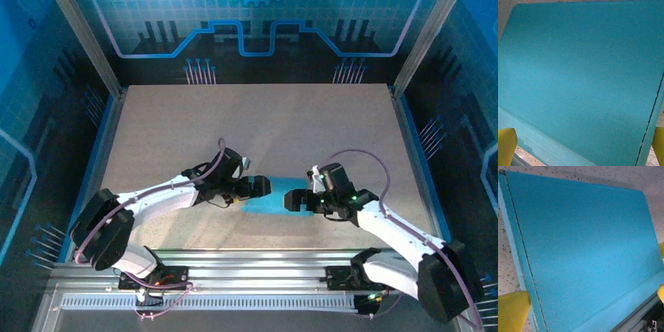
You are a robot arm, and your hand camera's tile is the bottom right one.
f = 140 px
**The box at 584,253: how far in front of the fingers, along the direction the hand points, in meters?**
0.042 m

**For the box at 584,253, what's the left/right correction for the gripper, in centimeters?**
1.1 cm left

